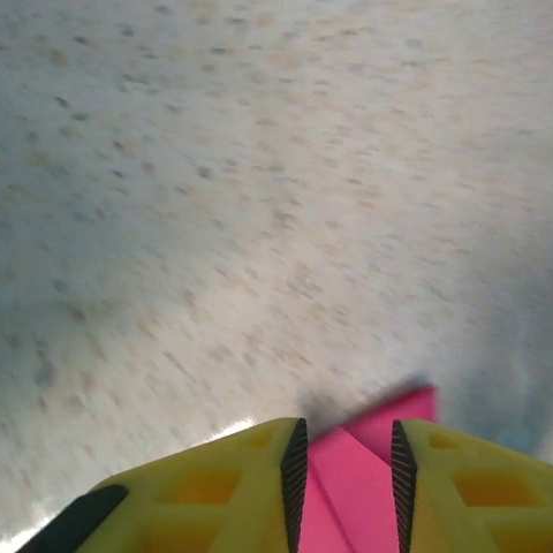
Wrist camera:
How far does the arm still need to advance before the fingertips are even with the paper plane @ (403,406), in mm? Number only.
80
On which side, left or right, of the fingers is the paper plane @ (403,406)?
right
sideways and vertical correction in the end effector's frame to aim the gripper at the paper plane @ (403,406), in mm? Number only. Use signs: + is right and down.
[23, 65]
